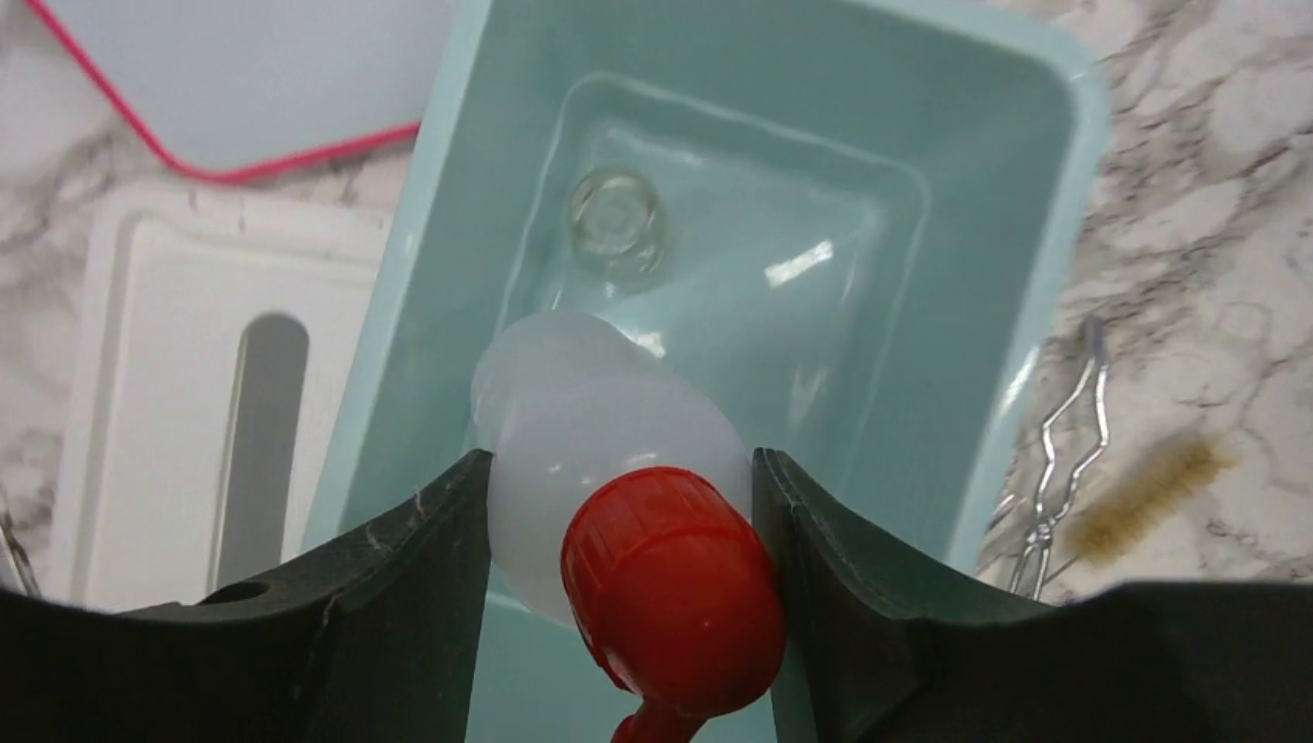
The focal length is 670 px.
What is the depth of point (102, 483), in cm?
35.0
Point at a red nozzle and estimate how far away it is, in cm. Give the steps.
Pixel: (668, 571)
Endpoints: (582, 631), (772, 570)
Apparent size = √((772 − 582)² + (631 − 570)²) = 200 px
True size ≈ 3.0 cm
Depth = focal length × true size / apparent size = 670 × 3.0 / 200 = 10.1 cm
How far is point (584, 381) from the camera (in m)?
0.144
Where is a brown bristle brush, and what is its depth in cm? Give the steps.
Pixel: (1183, 465)
Endpoints: (1074, 554), (1216, 439)
Apparent size = √((1216 − 1074)² + (554 − 439)²) = 183 px
True size ≈ 10.0 cm
Depth = focal length × true size / apparent size = 670 × 10.0 / 183 = 36.6 cm
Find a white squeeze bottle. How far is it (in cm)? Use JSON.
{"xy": [630, 556], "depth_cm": 9.7}
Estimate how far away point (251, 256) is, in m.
0.345
